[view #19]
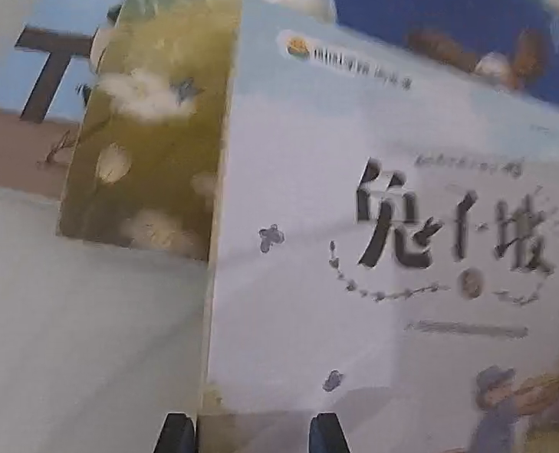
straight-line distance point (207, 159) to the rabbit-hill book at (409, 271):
2.5 inches.
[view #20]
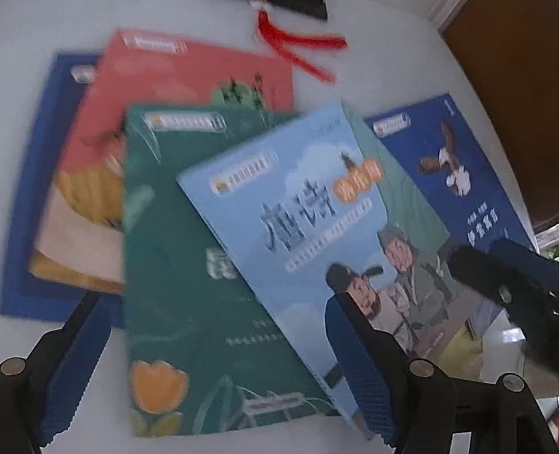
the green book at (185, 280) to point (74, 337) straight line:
4.7 inches.
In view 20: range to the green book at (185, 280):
7.9 inches.
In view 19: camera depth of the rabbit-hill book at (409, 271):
5.0 inches.
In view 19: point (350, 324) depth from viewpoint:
4.7 inches.
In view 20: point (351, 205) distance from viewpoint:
10.0 inches.
